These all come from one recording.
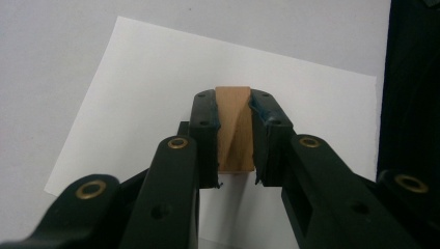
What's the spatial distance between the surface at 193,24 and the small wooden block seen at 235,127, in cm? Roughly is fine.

7 centimetres.

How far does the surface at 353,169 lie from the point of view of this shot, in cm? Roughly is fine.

11 centimetres.

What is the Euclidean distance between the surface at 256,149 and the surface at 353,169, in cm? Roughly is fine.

6 centimetres.

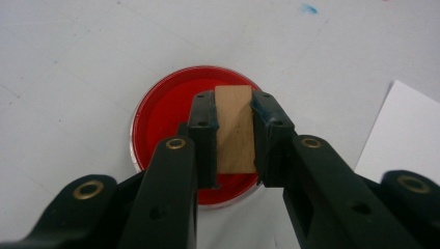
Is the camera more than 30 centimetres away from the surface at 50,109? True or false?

False.

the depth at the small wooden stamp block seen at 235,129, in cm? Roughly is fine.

10 centimetres.

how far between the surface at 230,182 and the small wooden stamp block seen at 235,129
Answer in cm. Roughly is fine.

3 centimetres.

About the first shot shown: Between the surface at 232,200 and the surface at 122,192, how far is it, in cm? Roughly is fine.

5 centimetres.

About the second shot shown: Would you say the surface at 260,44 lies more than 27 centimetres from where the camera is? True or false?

False.

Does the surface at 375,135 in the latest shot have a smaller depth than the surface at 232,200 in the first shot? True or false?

False.

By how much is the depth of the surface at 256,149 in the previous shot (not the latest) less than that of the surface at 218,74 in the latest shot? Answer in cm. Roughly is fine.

4 centimetres.

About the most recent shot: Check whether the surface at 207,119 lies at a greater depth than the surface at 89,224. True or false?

True.

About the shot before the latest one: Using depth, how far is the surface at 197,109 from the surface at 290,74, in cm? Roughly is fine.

6 centimetres.

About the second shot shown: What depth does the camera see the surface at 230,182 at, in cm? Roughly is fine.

11 centimetres.

